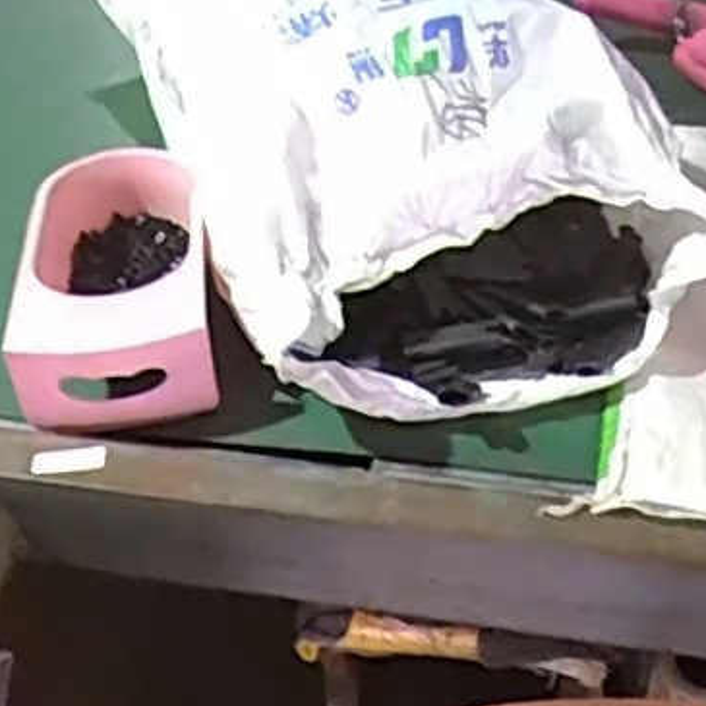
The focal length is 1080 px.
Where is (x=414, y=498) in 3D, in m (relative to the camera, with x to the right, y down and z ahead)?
(0.045, 0.105, 0.786)

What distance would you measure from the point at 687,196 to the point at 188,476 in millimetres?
446

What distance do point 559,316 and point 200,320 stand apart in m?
0.302

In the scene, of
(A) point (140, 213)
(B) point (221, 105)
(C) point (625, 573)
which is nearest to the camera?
(C) point (625, 573)

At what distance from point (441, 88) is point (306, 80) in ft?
0.351

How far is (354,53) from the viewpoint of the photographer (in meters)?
0.849

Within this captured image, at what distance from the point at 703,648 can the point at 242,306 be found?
0.431 meters

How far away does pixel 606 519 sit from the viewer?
0.751m

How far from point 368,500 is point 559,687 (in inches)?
15.10

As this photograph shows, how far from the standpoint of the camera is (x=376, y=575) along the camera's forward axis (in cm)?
80.8

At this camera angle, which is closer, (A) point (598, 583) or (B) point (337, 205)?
(A) point (598, 583)

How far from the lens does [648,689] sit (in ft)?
3.325

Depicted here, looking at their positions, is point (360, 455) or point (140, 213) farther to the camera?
point (140, 213)

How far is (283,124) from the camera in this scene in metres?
0.845

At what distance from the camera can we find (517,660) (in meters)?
1.013

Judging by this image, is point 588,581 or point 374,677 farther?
point 374,677

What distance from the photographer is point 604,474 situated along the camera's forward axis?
31.15 inches

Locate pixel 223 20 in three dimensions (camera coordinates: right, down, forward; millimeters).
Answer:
(-120, -309, 999)

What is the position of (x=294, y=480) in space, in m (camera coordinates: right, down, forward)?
(-0.042, 0.093, 0.798)

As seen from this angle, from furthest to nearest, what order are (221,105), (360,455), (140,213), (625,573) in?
(140,213), (221,105), (360,455), (625,573)

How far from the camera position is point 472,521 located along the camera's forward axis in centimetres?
75.4

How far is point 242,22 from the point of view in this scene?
96.6 centimetres

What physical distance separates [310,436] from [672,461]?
0.887 feet
